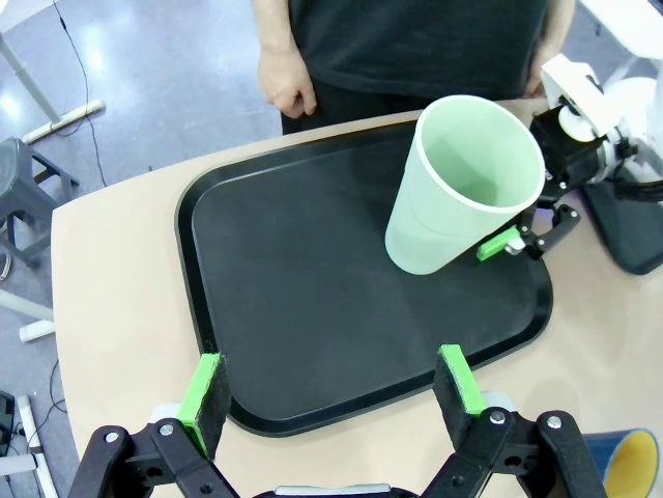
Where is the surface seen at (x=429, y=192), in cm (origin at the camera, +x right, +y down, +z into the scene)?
(5.8, -3.7, 21.5)

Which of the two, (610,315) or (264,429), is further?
(610,315)

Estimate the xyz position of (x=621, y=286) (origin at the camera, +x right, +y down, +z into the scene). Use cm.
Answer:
(35.7, 3.9, 36.3)

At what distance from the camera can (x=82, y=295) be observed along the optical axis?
323 millimetres

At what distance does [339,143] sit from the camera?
0.387 metres

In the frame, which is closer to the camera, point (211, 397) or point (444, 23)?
point (211, 397)

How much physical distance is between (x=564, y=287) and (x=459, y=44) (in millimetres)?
300

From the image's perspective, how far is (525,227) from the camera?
29.6 centimetres

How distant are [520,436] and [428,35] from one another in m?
0.409

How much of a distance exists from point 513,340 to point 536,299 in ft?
0.185

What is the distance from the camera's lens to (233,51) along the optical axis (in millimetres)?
1573

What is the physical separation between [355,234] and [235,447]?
225mm

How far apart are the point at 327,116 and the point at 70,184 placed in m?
1.278

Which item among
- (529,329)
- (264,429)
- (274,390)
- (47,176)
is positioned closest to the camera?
(264,429)

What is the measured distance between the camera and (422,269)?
0.329 meters

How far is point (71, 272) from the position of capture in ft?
1.082

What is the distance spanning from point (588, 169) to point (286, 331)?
32.5 cm

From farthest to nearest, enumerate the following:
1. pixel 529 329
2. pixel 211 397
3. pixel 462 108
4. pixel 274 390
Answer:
pixel 529 329, pixel 274 390, pixel 462 108, pixel 211 397

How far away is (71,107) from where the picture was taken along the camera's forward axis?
4.733 feet

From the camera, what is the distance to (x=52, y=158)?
4.418ft

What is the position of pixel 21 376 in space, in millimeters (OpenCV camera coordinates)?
(-1211, 471, 1049)

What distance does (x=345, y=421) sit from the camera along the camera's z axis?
0.304m
